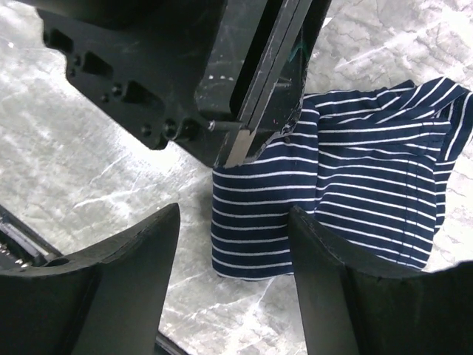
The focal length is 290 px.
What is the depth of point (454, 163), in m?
0.16
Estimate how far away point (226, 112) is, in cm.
6.0
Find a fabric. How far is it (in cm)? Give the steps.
Position in the image: (365, 162)
Endpoints: (214, 188), (451, 172)
Span in the image = √((451 − 214)² + (188 − 172)²) = 238 px
True span ≈ 13.4 cm
Depth = focal length × true span ÷ span in the image = 290 × 13.4 ÷ 238 = 16.3 cm
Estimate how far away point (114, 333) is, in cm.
7.9
